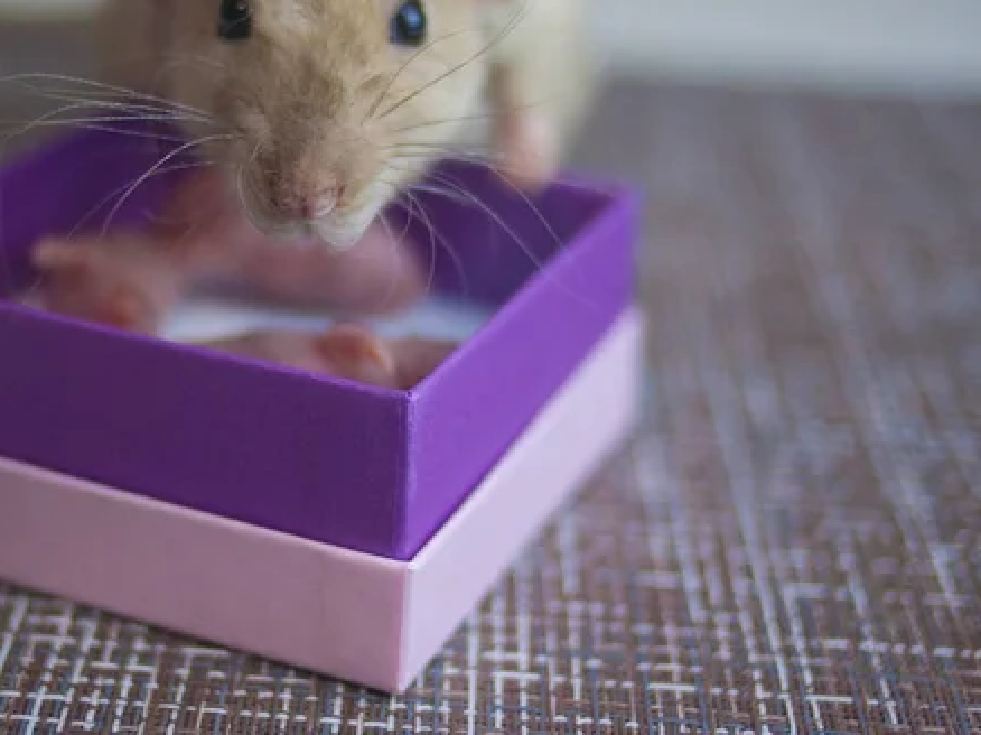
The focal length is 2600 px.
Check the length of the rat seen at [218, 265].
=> 5.4cm
